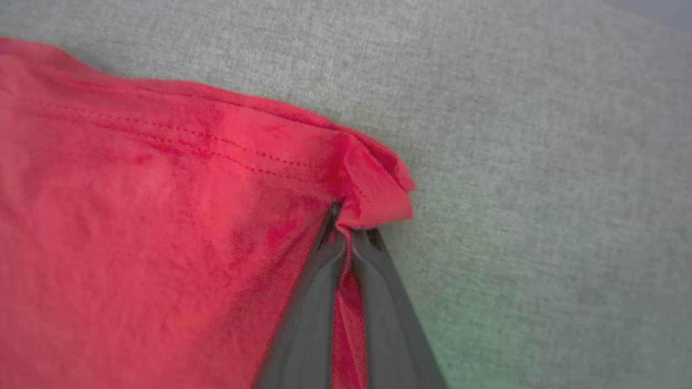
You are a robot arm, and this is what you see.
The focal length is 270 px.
Query: What's the distance to point (340, 52) from the camera position? Use inches. Answer in JSON.
Result: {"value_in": 4.0}
Query: Find the depth of point (236, 190). Use inches. Answer in JSON.
Result: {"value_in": 3.9}
Query: What depth does the camera see point (489, 130) at? Use inches. Answer in JSON.
Result: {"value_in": 3.9}
Query: So how far away from us is point (266, 231) in this picture? Use inches. Answer in JSON.
Result: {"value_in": 3.9}
Query: How far is point (572, 269) from me, looking through this camera? Use inches. Answer in JSON.
Result: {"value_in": 3.8}
Query: How far off is point (236, 190) from point (340, 52)? Use inches. Answer in JSON.
Result: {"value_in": 2.6}
Query: Now find how far point (489, 130) is from point (547, 244). Use inches. Answer in JSON.
Result: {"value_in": 1.8}
